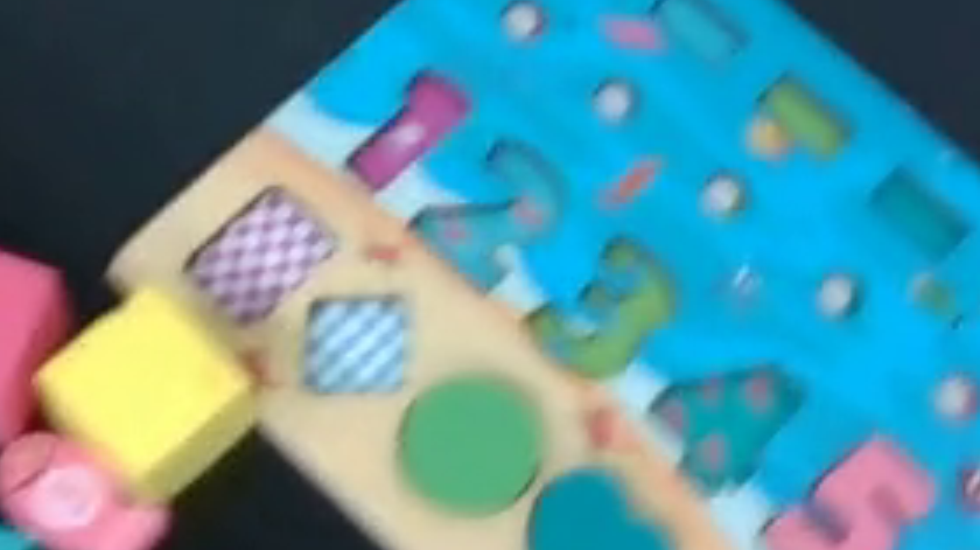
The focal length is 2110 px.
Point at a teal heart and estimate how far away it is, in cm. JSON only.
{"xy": [600, 541], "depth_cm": 50.0}
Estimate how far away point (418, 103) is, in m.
0.532
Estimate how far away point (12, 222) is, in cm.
51.0
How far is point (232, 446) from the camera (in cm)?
49.5
